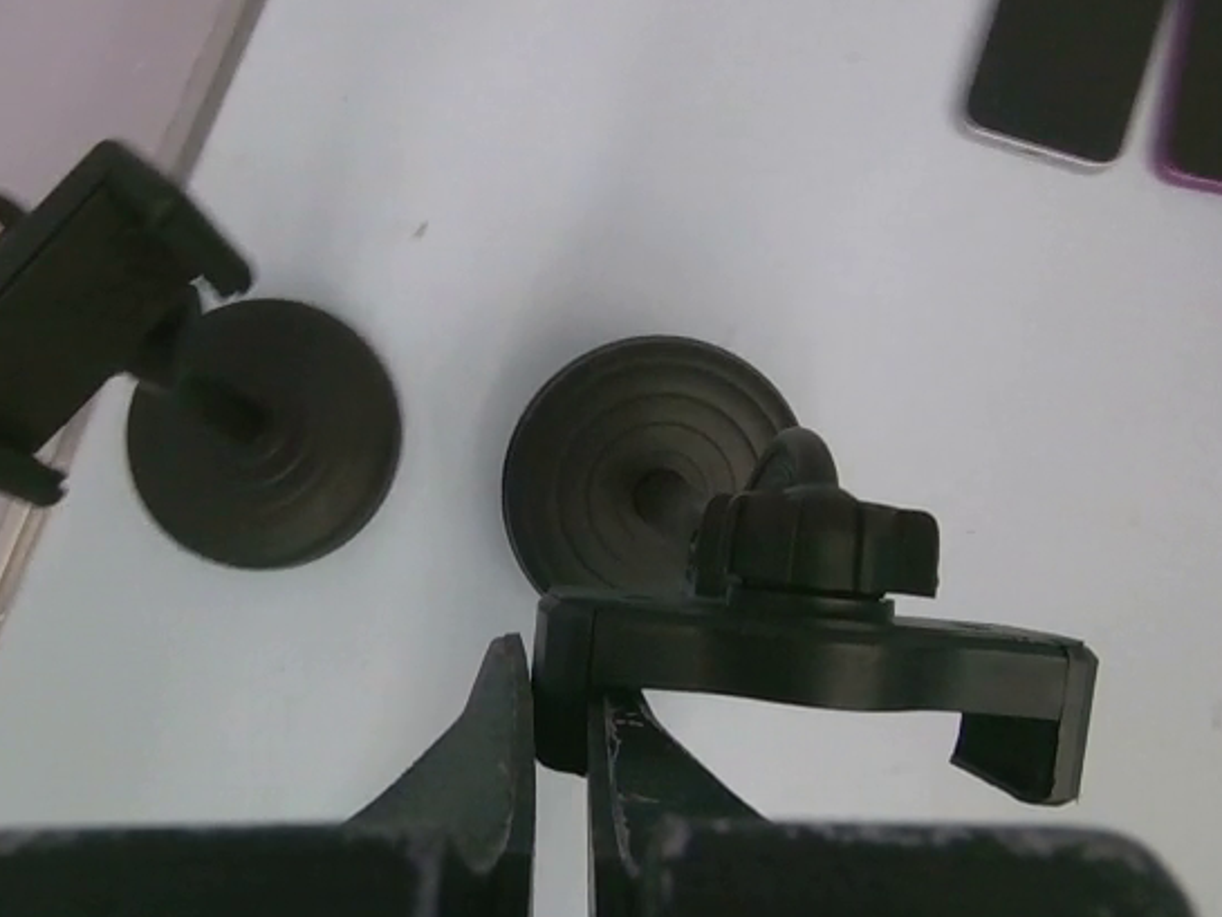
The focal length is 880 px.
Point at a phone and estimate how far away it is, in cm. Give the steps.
Position in the image: (1061, 63)
Edge pixels: (984, 39), (1139, 86)
Size in pixels = sqrt((1139 - 984)^2 + (86 - 39)^2) = 162 px
True size: about 6.7 cm
Depth = focal length * true size / size in pixels = 880 * 6.7 / 162 = 36.4 cm
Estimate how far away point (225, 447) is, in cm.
34.4
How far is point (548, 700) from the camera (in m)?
0.115
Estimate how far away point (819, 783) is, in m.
0.340
